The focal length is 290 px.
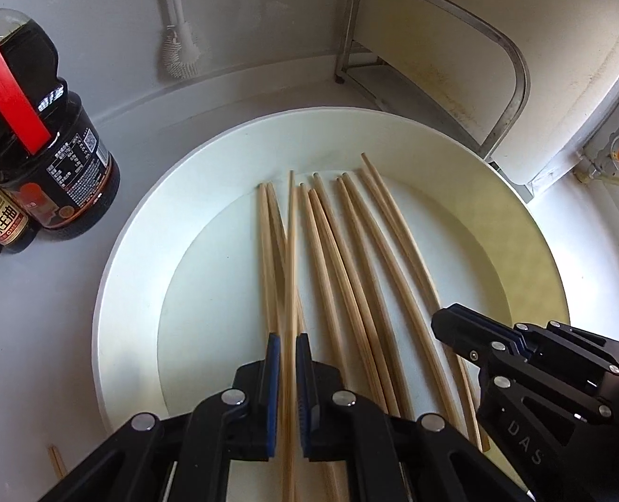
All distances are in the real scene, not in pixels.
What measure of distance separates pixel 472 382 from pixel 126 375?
21.4 cm

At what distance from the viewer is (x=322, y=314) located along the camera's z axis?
0.581ft

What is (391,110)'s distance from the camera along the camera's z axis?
0.281 m

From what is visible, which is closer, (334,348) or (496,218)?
(334,348)

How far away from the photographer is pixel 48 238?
0.670 feet

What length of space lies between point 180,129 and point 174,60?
0.084 meters

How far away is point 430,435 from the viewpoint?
59 millimetres

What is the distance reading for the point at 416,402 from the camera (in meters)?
0.156

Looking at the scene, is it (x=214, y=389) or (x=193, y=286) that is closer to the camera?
(x=214, y=389)

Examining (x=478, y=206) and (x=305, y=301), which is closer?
(x=305, y=301)

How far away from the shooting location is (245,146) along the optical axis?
0.177 metres

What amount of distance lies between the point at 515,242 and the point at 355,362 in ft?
0.505

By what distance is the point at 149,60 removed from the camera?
0.208 m

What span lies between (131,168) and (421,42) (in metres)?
0.311

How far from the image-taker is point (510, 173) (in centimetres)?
19.6

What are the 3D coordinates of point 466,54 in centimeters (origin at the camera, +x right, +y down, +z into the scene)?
(13.0, -16.1, 16.7)

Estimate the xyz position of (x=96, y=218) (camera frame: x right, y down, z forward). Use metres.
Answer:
(-0.196, -0.033, 0.213)

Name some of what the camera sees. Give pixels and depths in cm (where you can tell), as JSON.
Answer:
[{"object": "big dark soy sauce bottle", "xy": [34, 142]}, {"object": "large cream plate", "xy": [108, 283], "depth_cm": 11.6}, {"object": "cutting board", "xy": [452, 49], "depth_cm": 17.7}, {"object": "white brush", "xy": [179, 49], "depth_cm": 20.2}]
